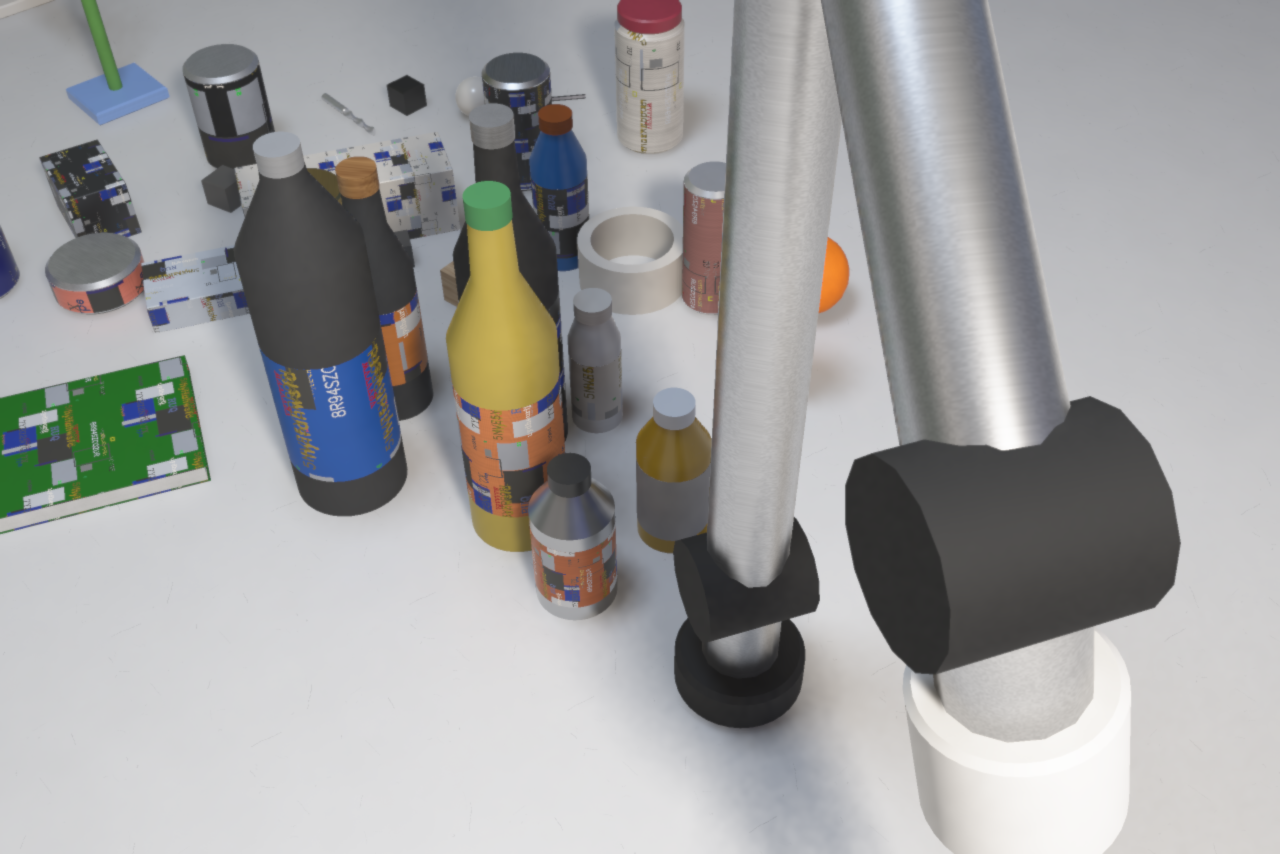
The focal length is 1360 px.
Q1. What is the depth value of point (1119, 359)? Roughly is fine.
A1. About 1.2m.

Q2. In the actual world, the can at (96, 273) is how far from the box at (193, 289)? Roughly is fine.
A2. About 0.1m.

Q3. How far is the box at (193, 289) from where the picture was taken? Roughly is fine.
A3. About 1.2m.

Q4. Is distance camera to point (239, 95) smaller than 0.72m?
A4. No.

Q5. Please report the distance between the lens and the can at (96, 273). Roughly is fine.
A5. About 1.2m.

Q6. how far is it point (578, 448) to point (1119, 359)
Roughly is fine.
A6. About 0.5m.

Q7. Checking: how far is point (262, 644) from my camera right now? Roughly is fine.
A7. About 1.0m.

